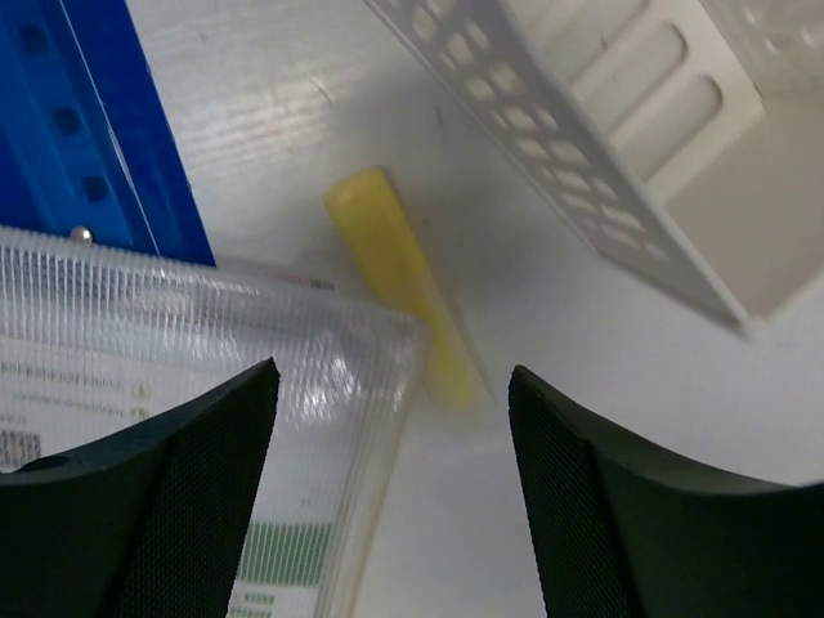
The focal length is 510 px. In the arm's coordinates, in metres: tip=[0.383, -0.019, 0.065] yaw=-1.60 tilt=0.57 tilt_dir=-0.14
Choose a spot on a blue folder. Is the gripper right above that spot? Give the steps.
Blue folder: pixel (103, 129)
Spot straight below the gripper: (387, 330)
Error right in the image ≈ -0.093 m
Error up in the image ≈ 0.068 m
Image right, in the arm's axes = (cos(yaw), sin(yaw)) = (cos(-1.60), sin(-1.60)) = (-0.029, -1.000)
Image up, in the arm's axes = (-sin(yaw), cos(yaw)) = (1.000, -0.029)
Move = error right × image right + error up × image up = -0.093 × (-0.029, -1.000) + 0.068 × (1.000, -0.029) = (0.071, 0.091) m
Target = tip + move = (0.383, -0.019) + (0.071, 0.091) = (0.454, 0.072) m
Length of the move = √(0.071² + 0.091²) = 0.115 m
Lined up (within 0.02 m)? 0.115 ≥ 0.02, so no
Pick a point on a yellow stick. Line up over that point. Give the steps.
Yellow stick: pixel (394, 271)
Spot straight below the gripper: (387, 330)
Error right in the image ≈ 0.002 m
Error up in the image ≈ 0.020 m
Image right, in the arm's axes = (cos(yaw), sin(yaw)) = (cos(-1.60), sin(-1.60)) = (-0.029, -1.000)
Image up, in the arm's axes = (-sin(yaw), cos(yaw)) = (1.000, -0.029)
Move = error right × image right + error up × image up = 0.002 × (-0.029, -1.000) + 0.020 × (1.000, -0.029) = (0.020, -0.003) m
Target = tip + move = (0.383, -0.019) + (0.020, -0.003) = (0.403, -0.022) m
Length of the move = √(0.020² + (-0.003)²) = 0.02022 m
Lined up already (within 0.02 m)? 0.02022 ≥ 0.02, so no
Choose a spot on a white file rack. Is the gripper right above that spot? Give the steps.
White file rack: pixel (643, 155)
Spot straight below the gripper: (387, 330)
Error right in the image ≈ 0.097 m
Error up in the image ≈ 0.062 m
Image right, in the arm's axes = (cos(yaw), sin(yaw)) = (cos(-1.60), sin(-1.60)) = (-0.029, -1.000)
Image up, in the arm's axes = (-sin(yaw), cos(yaw)) = (1.000, -0.029)
Move = error right × image right + error up × image up = 0.097 × (-0.029, -1.000) + 0.062 × (1.000, -0.029) = (0.059, -0.099) m
Target = tip + move = (0.383, -0.019) + (0.059, -0.099) = (0.442, -0.118) m
Length of the move = √(0.059² + (-0.099)²) = 0.115 m
Lined up (within 0.02 m)? 0.115 ≥ 0.02, so no
